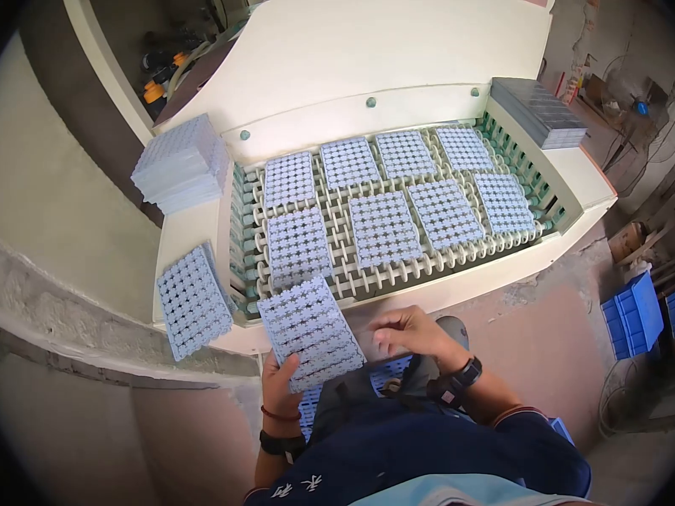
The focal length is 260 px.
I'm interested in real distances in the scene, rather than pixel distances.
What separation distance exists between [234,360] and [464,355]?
3.557 ft

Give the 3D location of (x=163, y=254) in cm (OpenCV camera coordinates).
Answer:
(-34.2, 0.5, 42.8)

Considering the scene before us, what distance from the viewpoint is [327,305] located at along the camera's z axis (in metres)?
0.40

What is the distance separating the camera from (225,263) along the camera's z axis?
43.3 cm

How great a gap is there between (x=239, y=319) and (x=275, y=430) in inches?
8.10

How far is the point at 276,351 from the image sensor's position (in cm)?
37.3

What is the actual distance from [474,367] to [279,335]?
12.14 inches

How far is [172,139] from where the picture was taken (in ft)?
1.24

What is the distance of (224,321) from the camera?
0.34 metres

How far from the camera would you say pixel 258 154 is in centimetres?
57.4

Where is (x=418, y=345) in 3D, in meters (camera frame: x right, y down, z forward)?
(0.114, 0.132, 0.338)

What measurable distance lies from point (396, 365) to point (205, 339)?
106.9 cm

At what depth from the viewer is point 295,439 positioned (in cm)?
32.9

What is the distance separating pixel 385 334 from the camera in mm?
344

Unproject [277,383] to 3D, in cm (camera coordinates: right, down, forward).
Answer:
(-9.0, 19.4, 34.6)

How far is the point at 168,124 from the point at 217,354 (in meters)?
0.88

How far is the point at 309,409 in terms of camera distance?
39.9 cm

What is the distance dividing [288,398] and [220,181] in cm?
40.1

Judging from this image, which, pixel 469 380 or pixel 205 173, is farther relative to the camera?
pixel 205 173
